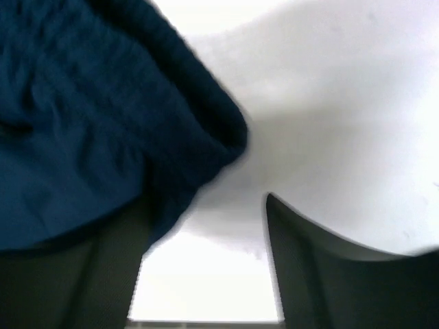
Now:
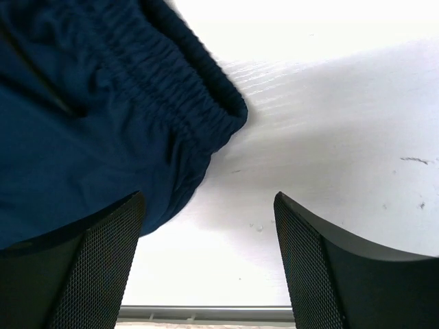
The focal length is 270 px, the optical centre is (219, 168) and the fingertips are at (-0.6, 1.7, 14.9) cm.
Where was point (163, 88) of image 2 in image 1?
[131, 109]
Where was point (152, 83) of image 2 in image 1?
[114, 102]
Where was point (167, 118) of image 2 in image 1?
[140, 146]
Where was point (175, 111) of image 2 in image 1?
[151, 138]
